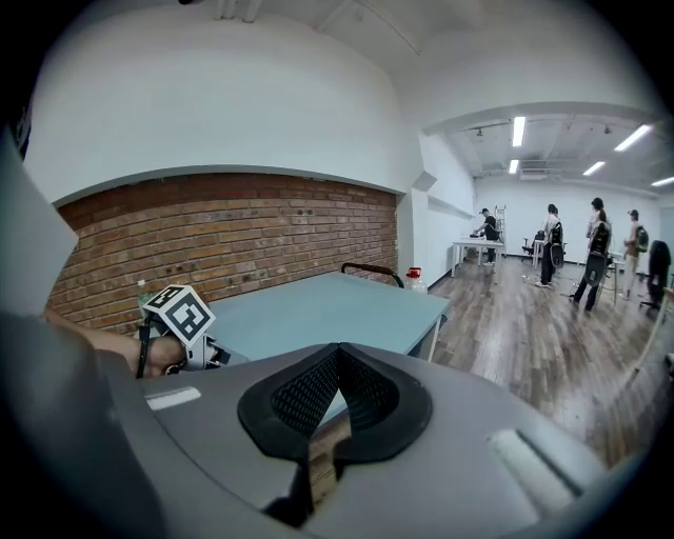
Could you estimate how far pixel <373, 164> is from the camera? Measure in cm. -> 115.3
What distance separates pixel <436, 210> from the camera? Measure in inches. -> 94.4
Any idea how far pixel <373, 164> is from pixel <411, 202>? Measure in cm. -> 60.8
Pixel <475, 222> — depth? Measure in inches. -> 169.4
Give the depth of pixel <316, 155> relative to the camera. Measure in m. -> 0.845
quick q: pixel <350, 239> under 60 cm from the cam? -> Nope
